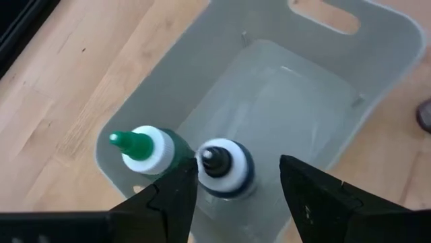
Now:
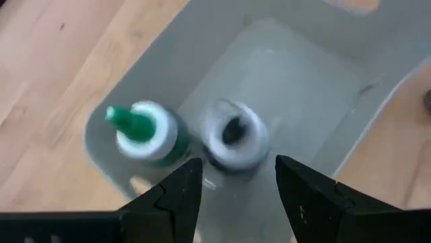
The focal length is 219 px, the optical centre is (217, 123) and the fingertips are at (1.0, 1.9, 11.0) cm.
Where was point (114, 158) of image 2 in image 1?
[120, 170]
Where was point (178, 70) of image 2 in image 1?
[178, 92]
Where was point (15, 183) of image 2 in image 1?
[39, 188]
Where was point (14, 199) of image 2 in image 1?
[37, 202]
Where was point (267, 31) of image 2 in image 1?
[265, 51]
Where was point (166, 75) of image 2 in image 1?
[166, 96]
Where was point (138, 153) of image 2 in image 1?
[138, 170]
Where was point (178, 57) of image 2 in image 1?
[177, 79]
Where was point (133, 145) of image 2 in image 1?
[134, 163]
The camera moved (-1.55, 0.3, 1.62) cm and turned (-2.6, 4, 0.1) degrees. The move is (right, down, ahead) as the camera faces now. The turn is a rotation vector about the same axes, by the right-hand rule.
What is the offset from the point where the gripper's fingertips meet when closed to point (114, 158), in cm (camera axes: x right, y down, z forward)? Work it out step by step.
Same point in image 1: (120, 170)
Lens distortion: small
With the camera's turn undone = (120, 170) rotated by (2.6, -4, -0.1) degrees = (102, 161)
Shift in x = 102 - 114 = -12 px
Pixels from centre = 102 - 217 = -115 px
Depth = (focal length * move right - pixels from centre * move ahead) / shift = (219 * (-1.55) - (-115) * 1.62) / (-12) = (-339.45 - (-186.3)) / (-12) = -153.15 / (-12) = 12.8 cm
Right of the camera = (x - centre x) * depth / focal length = (114 - 217) * 12.8 / 219 = -6.0 cm
Down from the camera = (y - centre y) * depth / focal length = (158 - 123) * 12.8 / 219 = 2.0 cm
Offset = (right, down, depth) - fingertips = (-6.0, 2.0, 12.8) - (1.0, 1.9, 11.0) = (-7.0, 0.1, 1.8) cm
Is that point where the fingertips would close? no
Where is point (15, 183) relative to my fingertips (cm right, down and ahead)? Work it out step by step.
Same point in image 1: (39, 188)
Lens distortion: small
With the camera's turn undone = (39, 188) rotated by (2.6, -4, -0.1) degrees = (15, 181)
Shift in y = 181 - 183 = -2 px, too small to triangulate
Estimated depth ~ 21.6 cm
Right of the camera ~ -20.1 cm
Down from the camera ~ 6.0 cm
Offset = (right, down, depth) - fingertips = (-20.1, 6.0, 21.6) - (1.0, 1.9, 11.0) = (-21.1, 4.1, 10.6) cm
Is that point where the fingertips would close? no
